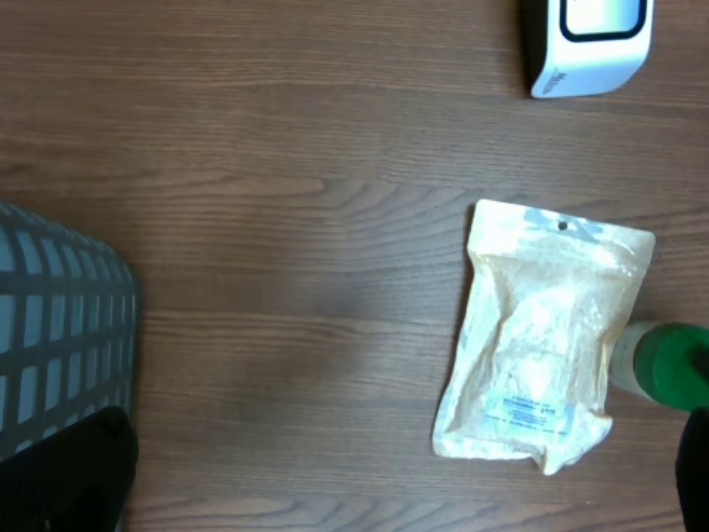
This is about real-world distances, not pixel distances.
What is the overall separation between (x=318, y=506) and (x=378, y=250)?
23.3 cm

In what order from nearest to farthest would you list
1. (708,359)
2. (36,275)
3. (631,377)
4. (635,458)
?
1. (36,275)
2. (708,359)
3. (631,377)
4. (635,458)

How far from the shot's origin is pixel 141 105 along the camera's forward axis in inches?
17.24

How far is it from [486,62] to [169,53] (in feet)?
0.95

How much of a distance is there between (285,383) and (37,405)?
0.21 metres

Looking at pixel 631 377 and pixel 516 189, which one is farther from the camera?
pixel 516 189

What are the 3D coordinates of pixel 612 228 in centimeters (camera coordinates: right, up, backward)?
(22.5, 3.3, -40.5)

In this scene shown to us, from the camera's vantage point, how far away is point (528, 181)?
1.437 ft

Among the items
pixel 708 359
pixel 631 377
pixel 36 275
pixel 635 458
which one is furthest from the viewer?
pixel 635 458

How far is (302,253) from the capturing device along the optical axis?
17.06 inches

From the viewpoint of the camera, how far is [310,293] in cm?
43.2

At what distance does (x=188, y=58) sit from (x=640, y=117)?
425mm

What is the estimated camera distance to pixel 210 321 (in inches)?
16.91

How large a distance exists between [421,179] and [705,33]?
0.32 meters

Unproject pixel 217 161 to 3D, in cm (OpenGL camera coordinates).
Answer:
(-12.1, 9.3, -43.6)

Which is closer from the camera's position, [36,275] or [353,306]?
[36,275]

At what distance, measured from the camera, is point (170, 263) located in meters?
0.43

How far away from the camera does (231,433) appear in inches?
16.77

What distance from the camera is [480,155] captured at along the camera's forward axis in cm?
43.9

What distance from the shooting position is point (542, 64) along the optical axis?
15.58 inches

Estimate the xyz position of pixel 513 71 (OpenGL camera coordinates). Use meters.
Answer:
(0.150, 0.183, -0.442)

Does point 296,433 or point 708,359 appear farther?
point 296,433

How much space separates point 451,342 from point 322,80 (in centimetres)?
26.5
